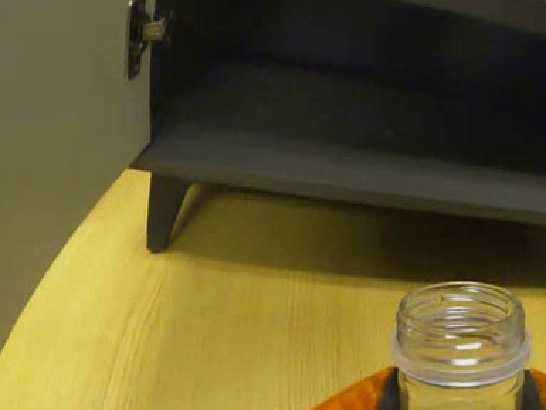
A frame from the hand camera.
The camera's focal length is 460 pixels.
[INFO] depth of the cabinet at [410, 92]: 18.2 inches
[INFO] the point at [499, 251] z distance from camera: 16.2 inches
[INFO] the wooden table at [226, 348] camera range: 13.1 inches
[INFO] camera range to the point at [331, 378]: 12.2 inches
